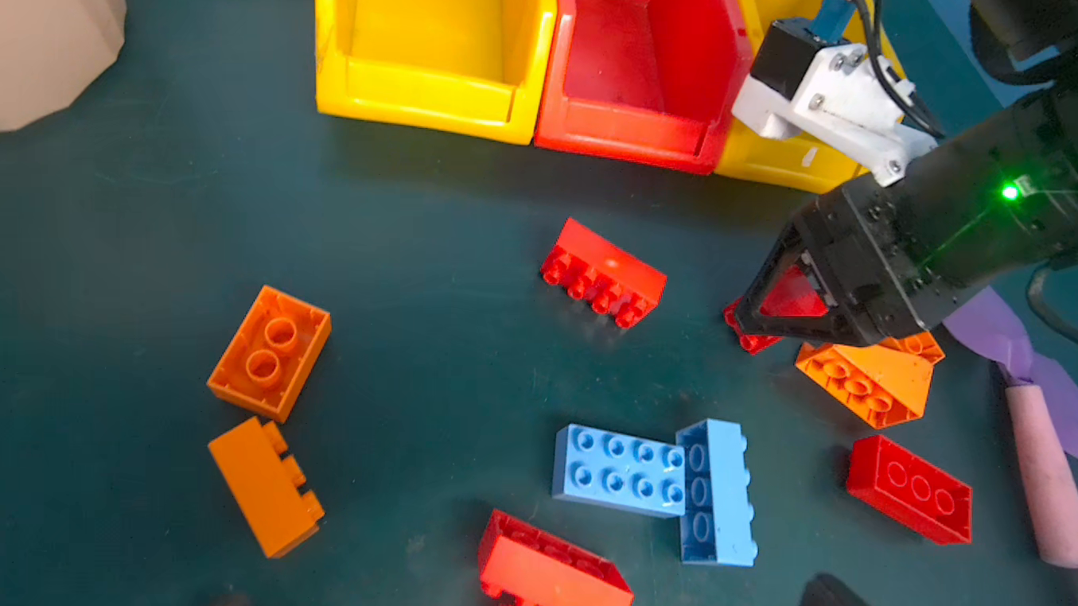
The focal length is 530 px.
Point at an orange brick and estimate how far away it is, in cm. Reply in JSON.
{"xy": [265, 480], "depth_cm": 21.0}
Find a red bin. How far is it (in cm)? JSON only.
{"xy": [651, 49], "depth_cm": 40.1}
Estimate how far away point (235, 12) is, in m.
0.324
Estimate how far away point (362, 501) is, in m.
0.245
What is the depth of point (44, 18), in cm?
23.0
